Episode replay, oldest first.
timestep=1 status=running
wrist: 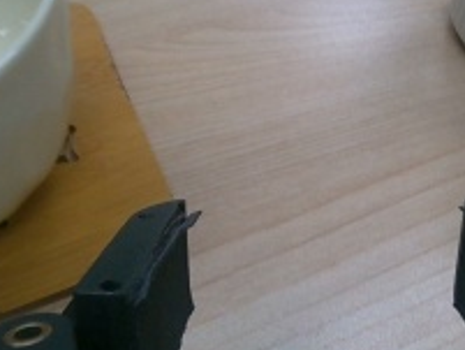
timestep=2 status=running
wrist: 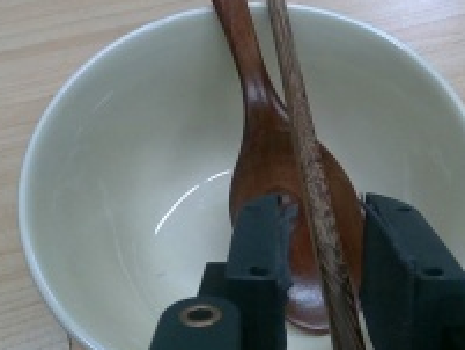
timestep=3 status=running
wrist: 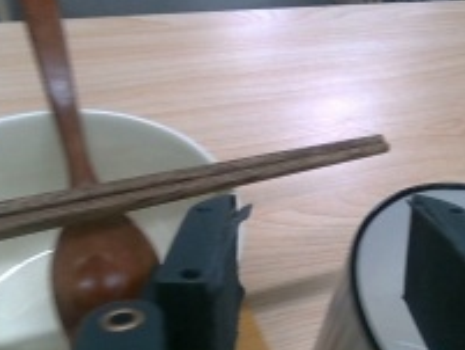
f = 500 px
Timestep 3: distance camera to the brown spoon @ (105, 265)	184 mm
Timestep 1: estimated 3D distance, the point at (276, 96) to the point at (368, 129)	39 mm
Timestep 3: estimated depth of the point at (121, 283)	182 mm
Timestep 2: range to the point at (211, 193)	189 mm
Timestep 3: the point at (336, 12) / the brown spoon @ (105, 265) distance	370 mm
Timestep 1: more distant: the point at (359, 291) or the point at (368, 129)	the point at (368, 129)
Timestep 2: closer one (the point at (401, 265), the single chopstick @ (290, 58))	the point at (401, 265)
